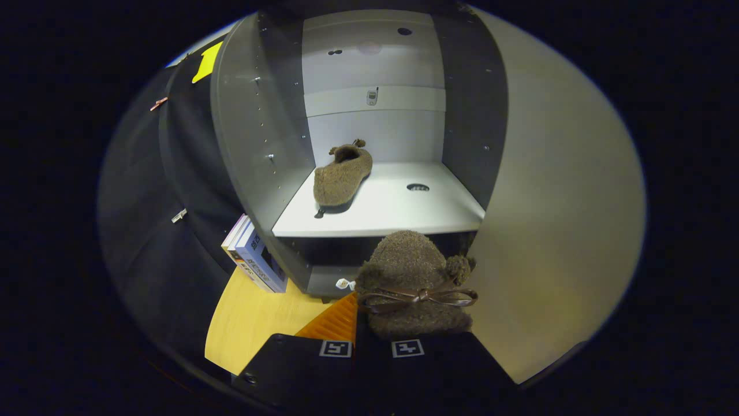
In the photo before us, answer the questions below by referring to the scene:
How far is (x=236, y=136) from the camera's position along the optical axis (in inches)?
6.47

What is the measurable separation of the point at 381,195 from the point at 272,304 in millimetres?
448

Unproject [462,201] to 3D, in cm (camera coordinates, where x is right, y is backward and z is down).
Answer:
(14.9, -29.7, -2.8)

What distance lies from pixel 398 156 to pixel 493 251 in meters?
0.351

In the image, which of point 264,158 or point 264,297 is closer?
point 264,158

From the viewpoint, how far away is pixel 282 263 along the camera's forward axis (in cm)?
27.5

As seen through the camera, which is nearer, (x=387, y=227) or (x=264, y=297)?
(x=387, y=227)

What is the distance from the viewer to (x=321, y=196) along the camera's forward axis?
0.850 ft

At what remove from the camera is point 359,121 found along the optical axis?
40.4 centimetres

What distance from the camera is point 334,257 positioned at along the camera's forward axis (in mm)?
437

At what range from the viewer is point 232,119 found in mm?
149

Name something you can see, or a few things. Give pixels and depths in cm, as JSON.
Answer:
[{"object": "cabinet shelf", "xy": [405, 216], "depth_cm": 26.3}, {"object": "fuzzy brown slipper", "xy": [410, 278], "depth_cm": 11.4}, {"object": "wooden floor", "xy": [253, 323], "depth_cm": 35.4}]

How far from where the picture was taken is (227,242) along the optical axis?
12.61 inches

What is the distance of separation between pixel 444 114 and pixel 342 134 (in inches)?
10.22

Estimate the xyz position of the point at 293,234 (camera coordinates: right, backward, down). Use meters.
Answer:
(-0.112, -0.246, 0.031)

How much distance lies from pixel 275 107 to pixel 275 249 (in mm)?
272

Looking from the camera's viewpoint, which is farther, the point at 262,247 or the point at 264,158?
the point at 262,247

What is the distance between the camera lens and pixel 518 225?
0.600ft
